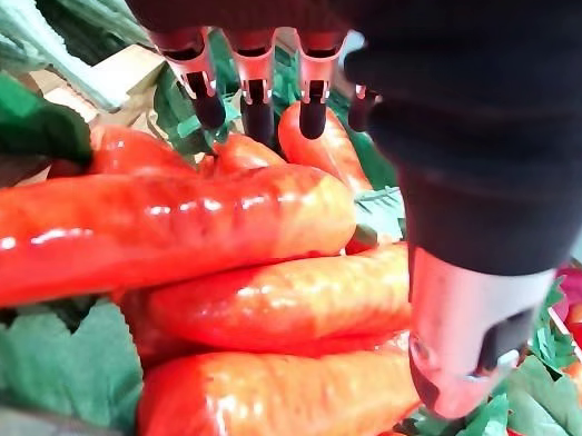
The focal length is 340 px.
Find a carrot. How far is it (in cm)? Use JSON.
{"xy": [53, 238], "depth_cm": 8.8}
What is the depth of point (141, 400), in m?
0.099
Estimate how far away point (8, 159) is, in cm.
11.8
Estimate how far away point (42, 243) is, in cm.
8.7
